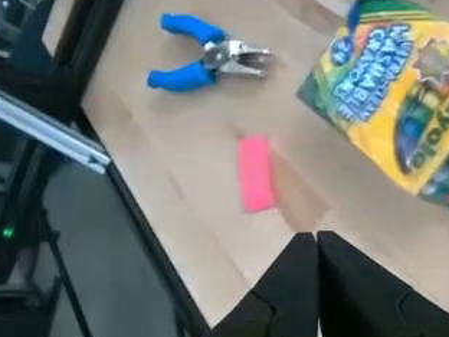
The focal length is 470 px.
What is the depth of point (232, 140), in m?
0.342
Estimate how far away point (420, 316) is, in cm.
6.5
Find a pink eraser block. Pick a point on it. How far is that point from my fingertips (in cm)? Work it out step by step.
Where the fingertips would meet: at (320, 250), depth ≈ 10.9 cm
Pink eraser block: at (256, 189), depth ≈ 31.4 cm
Ahead = object depth - fingertip depth = 31.4 - 10.9 = 20.5 cm
Right of the fingertips ≈ -2.3 cm
Down from the fingertips ≈ -0.6 cm
Straight-line distance = √(ahead² + right² + down²) = √(20.5² + (-2.3)² + (-0.6)²) = 20.6 cm
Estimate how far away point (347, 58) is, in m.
0.243
